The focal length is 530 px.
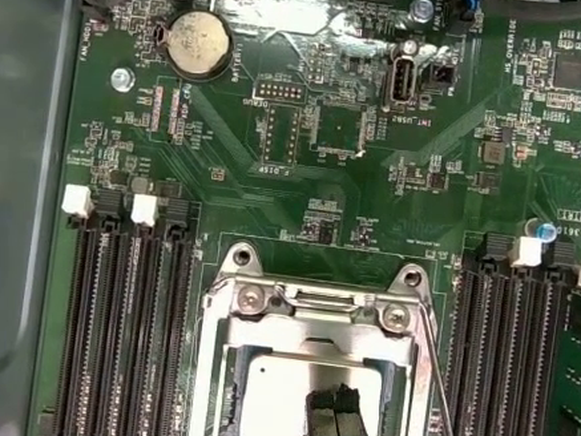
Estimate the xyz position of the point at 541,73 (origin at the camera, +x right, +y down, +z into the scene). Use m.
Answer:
(0.083, -0.048, 0.171)

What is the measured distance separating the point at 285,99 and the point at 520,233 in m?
0.09

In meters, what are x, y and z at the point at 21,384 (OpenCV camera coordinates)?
(-0.086, 0.053, 0.170)

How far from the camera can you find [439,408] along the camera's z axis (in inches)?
6.82

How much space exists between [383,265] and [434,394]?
4.5 cm

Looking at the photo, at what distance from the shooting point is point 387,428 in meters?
0.17

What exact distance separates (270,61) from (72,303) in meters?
0.10

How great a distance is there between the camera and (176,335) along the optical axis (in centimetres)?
17.2

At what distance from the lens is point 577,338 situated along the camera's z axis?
0.16 metres

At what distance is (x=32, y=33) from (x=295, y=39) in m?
0.08

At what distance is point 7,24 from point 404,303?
0.14 meters

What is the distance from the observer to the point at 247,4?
0.17 meters

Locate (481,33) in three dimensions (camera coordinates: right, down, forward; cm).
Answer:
(6.3, -6.1, 17.0)

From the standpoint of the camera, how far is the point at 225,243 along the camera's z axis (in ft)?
0.57

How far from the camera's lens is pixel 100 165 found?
172mm

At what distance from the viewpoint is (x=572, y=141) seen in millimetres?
172

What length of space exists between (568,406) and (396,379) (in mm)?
51

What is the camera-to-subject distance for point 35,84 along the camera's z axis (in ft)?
0.50
